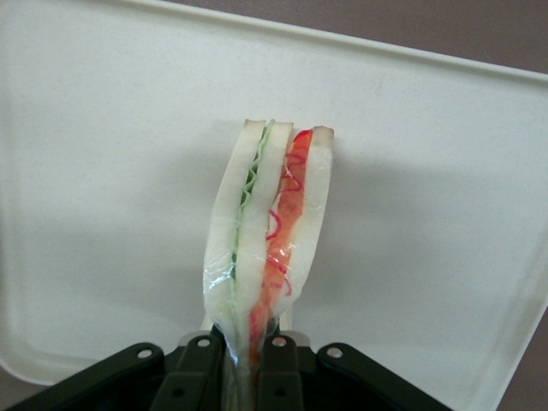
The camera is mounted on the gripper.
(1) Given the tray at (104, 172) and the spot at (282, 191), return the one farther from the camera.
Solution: tray at (104, 172)
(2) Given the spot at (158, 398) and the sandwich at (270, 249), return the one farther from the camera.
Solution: sandwich at (270, 249)
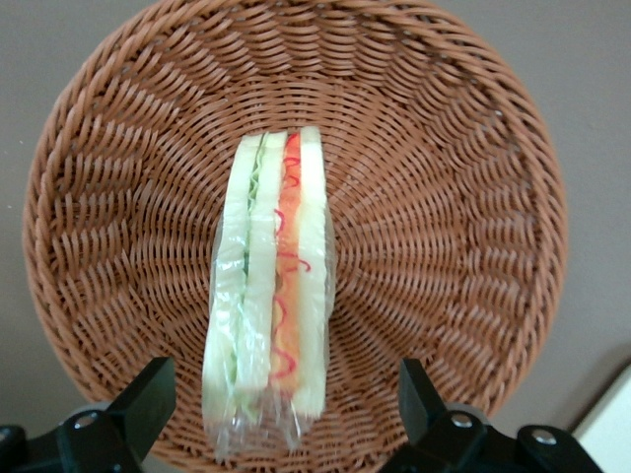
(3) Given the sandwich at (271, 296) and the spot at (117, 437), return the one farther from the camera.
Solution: sandwich at (271, 296)
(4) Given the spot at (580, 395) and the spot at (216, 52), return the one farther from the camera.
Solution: spot at (580, 395)
